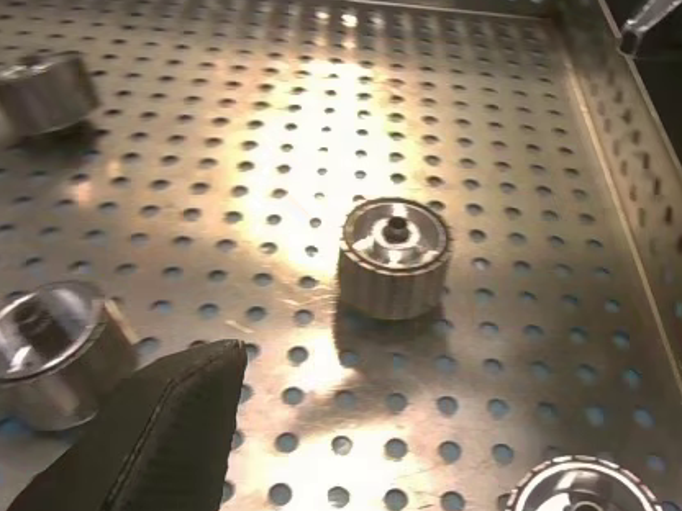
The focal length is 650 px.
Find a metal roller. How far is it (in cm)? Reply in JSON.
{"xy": [395, 249], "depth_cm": 19.3}
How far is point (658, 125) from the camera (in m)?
0.232
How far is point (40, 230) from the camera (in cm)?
22.3
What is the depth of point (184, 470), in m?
0.078
